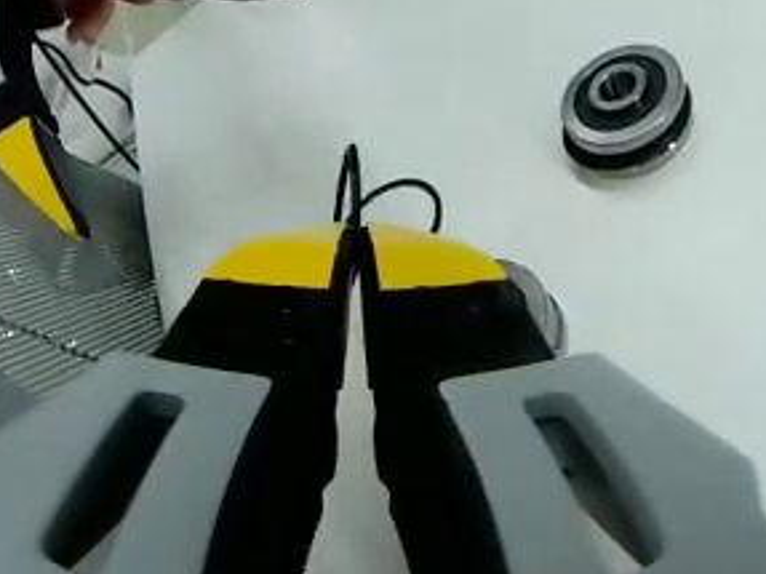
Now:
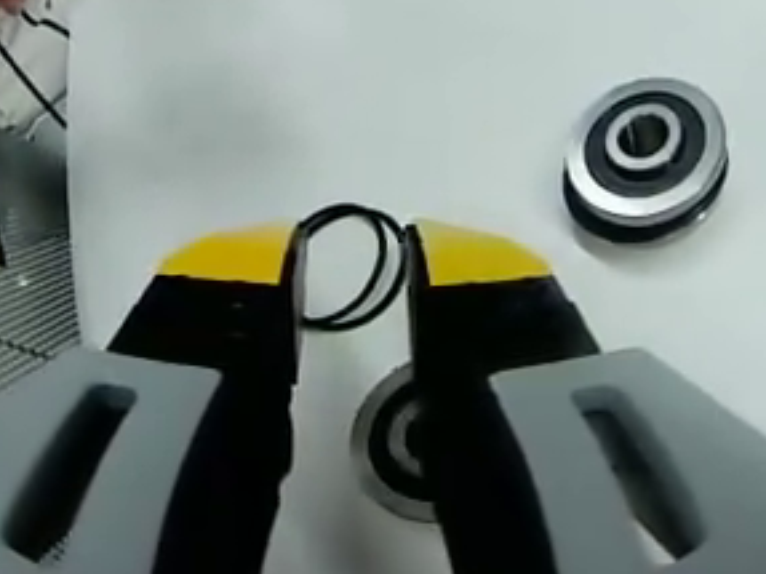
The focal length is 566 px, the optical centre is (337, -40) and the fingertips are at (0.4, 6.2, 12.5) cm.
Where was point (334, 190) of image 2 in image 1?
[391, 173]
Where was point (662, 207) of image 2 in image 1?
[634, 135]
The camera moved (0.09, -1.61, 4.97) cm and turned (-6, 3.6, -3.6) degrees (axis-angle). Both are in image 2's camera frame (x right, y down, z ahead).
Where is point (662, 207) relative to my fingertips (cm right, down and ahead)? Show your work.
Same point in image 1: (634, 135)
Lens distortion: too large to triangulate
Depth ≈ 10.5 cm
Right of the camera ≈ 7.4 cm
Down from the camera ≈ 5.6 cm
Offset = (right, down, depth) − fingertips = (7.4, 5.6, 10.5) − (0.4, 6.2, 12.5) = (7.0, -0.6, -2.0) cm
Would closing now pinch that exact spot? no
